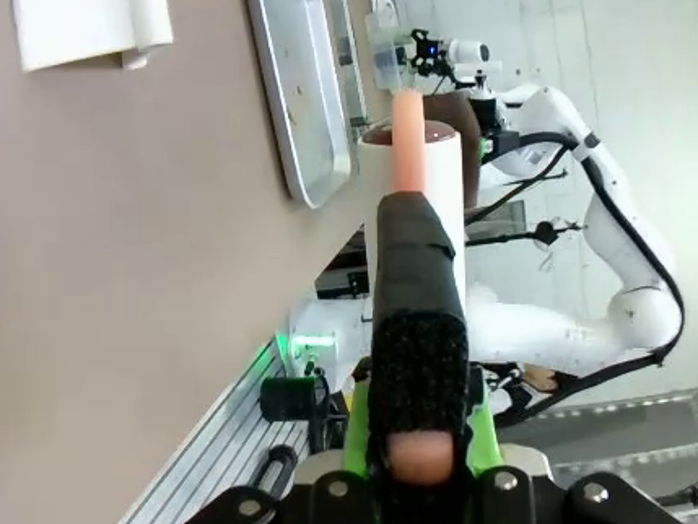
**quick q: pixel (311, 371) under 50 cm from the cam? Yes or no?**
no

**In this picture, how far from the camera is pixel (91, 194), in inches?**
Depth: 16.8 in.

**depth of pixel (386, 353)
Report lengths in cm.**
Close to 11.0 cm.

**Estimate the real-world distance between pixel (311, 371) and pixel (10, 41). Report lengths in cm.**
83.6 cm or so.

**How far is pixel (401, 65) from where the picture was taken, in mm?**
2346 mm or so.

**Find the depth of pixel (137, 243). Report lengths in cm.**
It's about 48.4 cm away.

